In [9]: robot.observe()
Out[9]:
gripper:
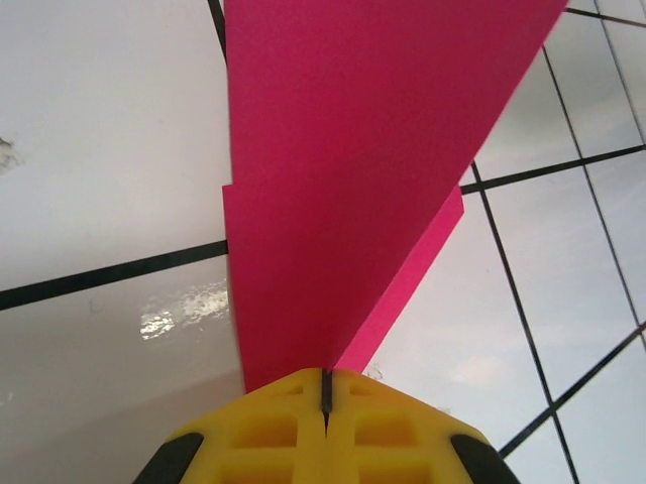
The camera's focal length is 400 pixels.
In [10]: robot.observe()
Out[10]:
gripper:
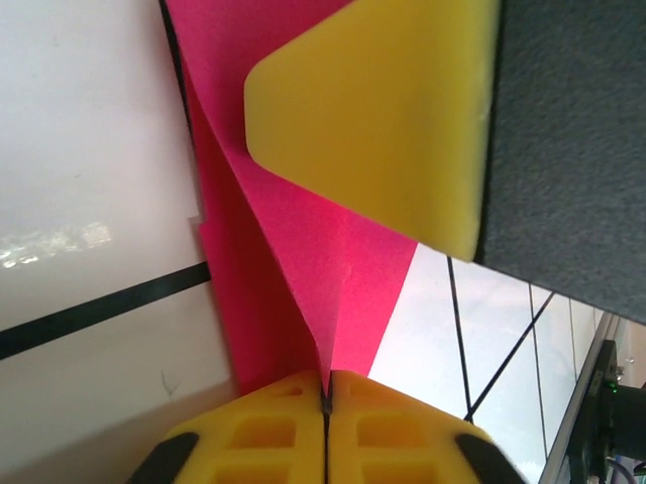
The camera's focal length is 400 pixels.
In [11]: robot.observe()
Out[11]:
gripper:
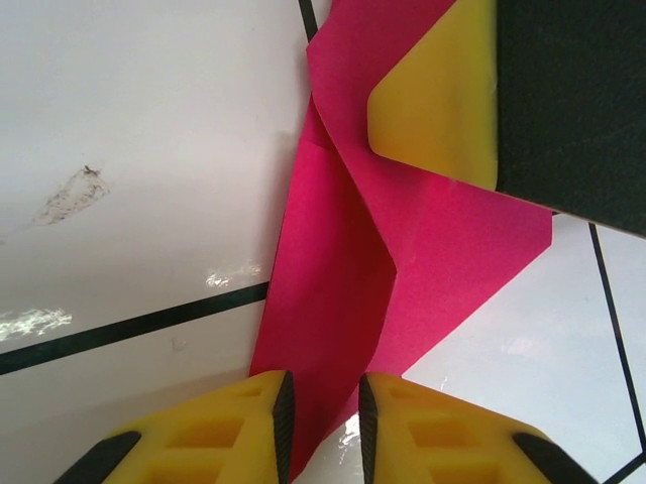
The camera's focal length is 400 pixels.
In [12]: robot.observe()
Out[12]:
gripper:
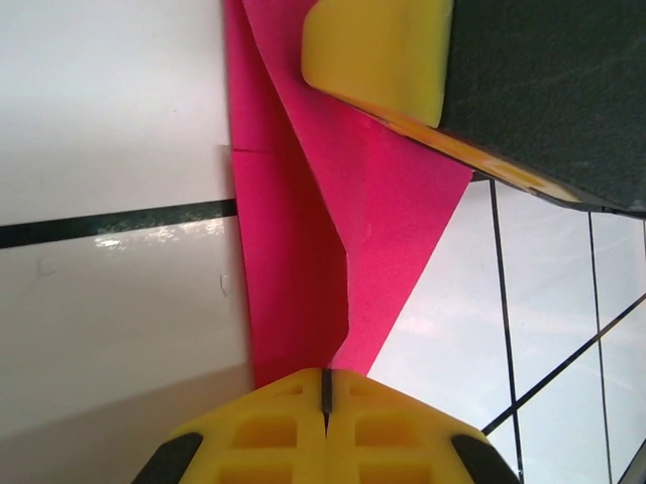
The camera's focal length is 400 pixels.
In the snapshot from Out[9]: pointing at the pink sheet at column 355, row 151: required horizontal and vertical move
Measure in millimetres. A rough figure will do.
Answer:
8 right, 46 up
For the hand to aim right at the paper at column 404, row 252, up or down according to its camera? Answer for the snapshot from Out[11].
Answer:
up
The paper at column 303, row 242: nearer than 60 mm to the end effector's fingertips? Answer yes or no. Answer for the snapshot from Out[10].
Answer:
yes
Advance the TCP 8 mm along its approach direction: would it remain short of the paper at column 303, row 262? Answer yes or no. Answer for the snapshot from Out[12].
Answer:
yes
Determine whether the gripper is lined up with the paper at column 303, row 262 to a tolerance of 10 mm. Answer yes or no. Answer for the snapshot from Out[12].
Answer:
no
